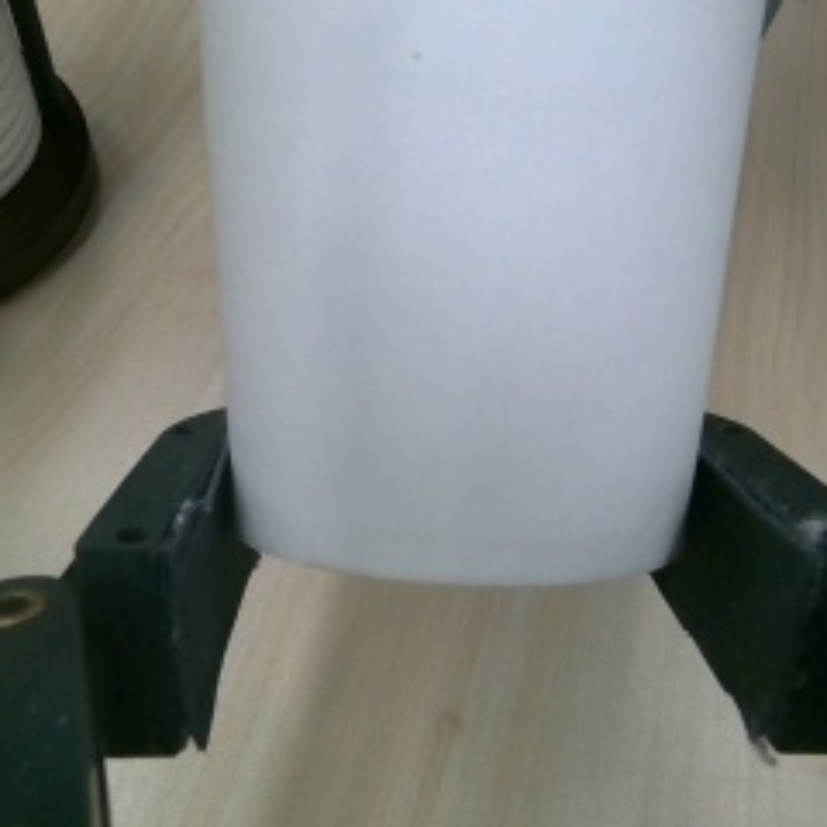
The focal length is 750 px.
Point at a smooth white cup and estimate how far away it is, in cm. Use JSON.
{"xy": [477, 153], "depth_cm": 6.1}
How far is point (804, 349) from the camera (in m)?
0.218
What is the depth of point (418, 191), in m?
0.062
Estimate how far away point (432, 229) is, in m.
0.063
